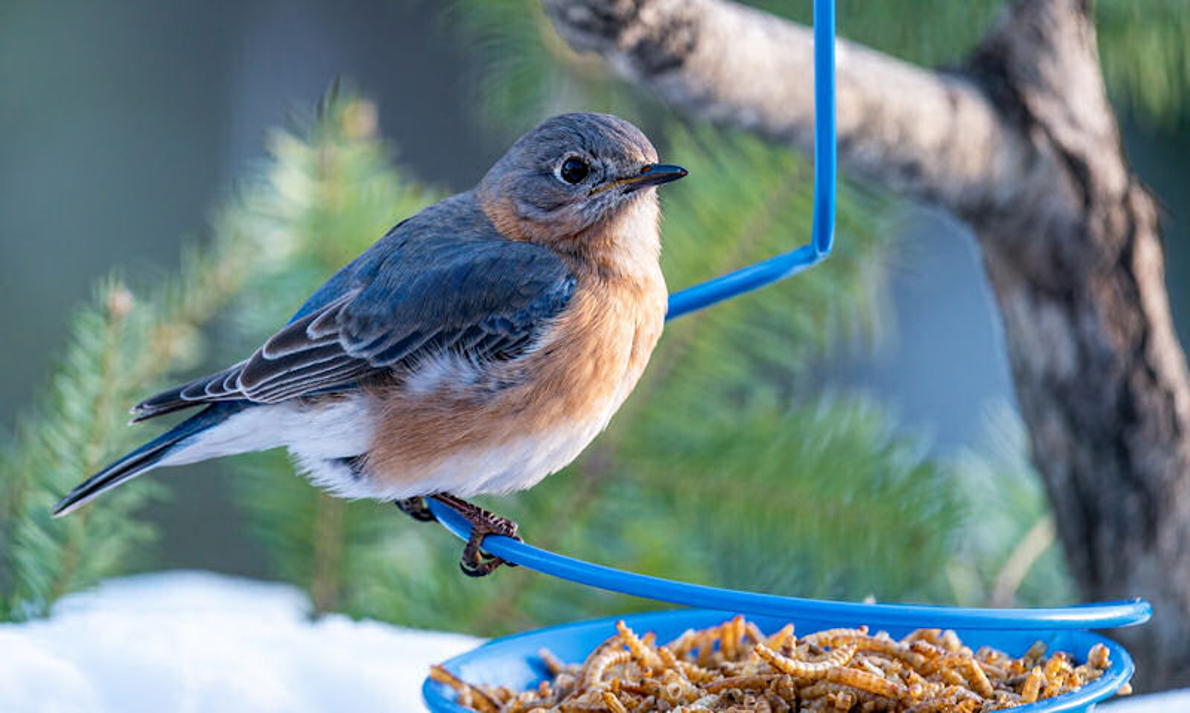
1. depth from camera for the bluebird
The bluebird sits about 435 mm away.
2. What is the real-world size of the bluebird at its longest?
Roughly 155 mm at its longest.
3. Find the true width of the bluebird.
My estimate is 63 mm.
